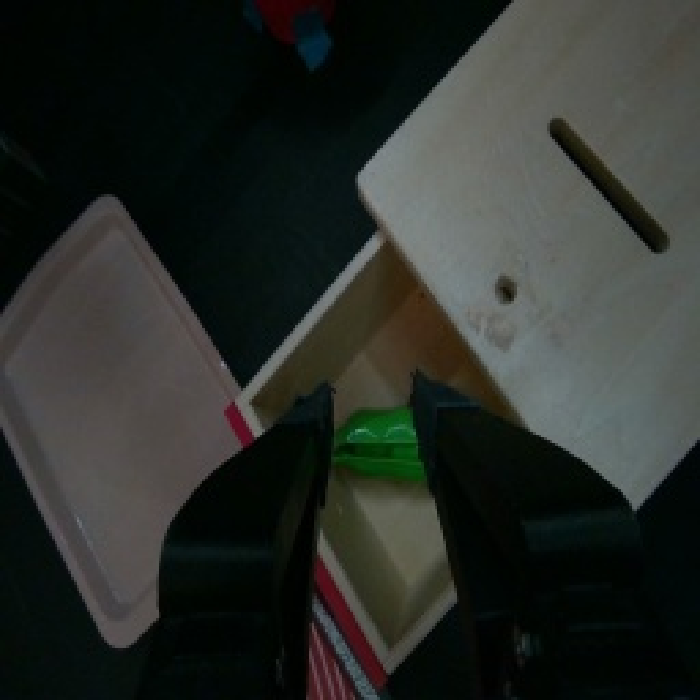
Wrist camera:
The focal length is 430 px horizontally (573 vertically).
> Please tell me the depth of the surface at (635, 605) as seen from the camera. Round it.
Depth: 7 centimeters.
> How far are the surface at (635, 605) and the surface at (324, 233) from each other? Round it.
The distance is about 31 centimeters.
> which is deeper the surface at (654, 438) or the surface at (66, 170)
The surface at (66, 170), by depth.
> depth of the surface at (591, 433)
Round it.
Depth: 17 centimeters.
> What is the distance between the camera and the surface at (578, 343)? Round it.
Its depth is about 18 centimeters.
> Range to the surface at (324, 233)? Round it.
The depth is 35 centimeters.
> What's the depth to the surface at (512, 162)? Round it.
20 centimeters or so.
